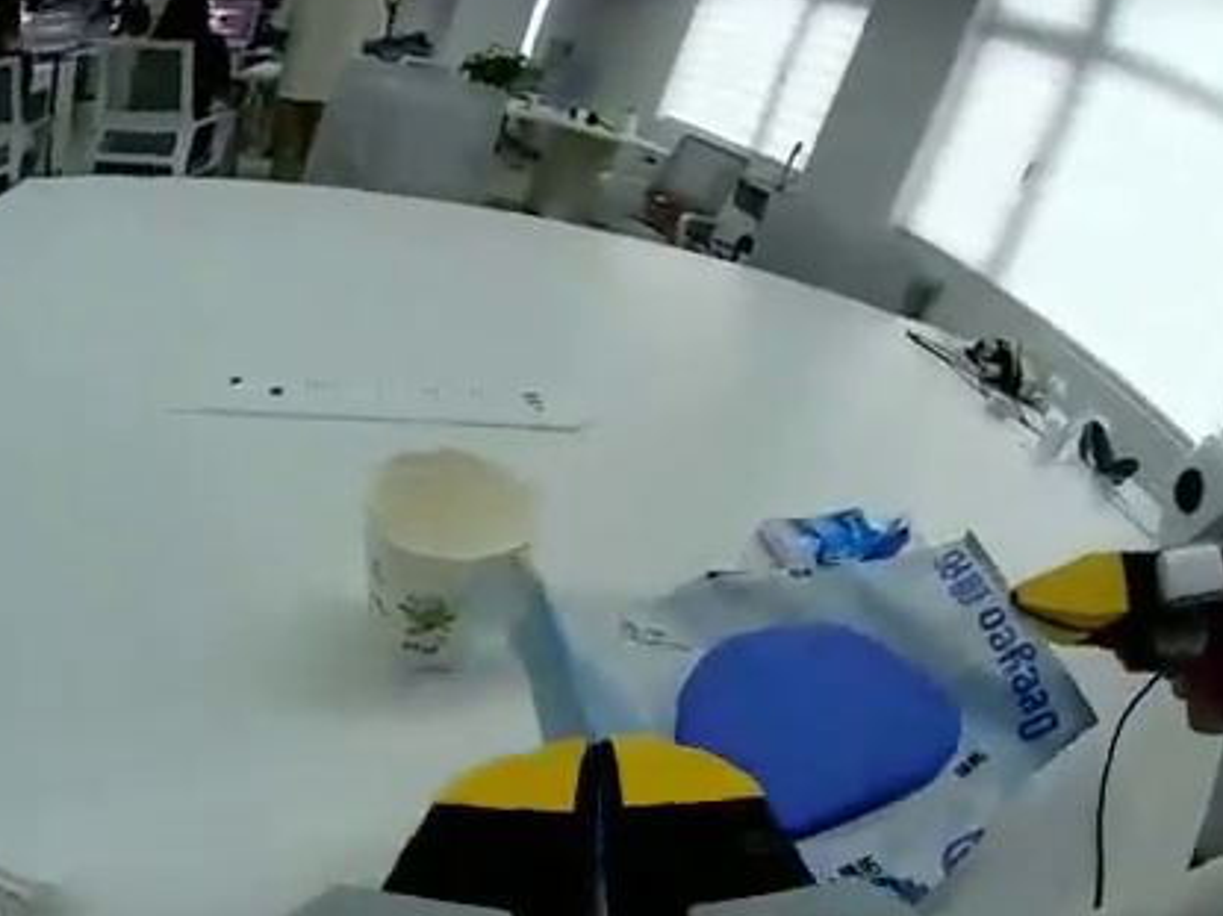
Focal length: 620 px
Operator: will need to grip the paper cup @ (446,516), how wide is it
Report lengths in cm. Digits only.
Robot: 6.1
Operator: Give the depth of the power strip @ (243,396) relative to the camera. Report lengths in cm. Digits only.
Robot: 37.0
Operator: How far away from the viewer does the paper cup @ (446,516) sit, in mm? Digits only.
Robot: 233
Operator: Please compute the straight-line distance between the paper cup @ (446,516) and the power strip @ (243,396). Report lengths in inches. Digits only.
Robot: 9.3
